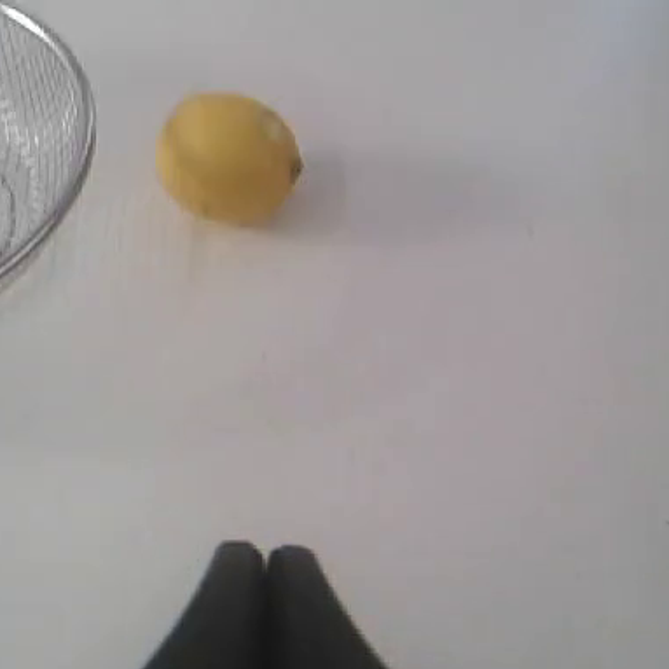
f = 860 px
Find the true width of the yellow lemon located at 226,158. Report lengths in cm. No need to be exact. Write numbers in words. Seven centimetres
Camera distance of the yellow lemon located at 226,158 in cm? No need to be exact. Write numbers in words. Thirty-eight centimetres
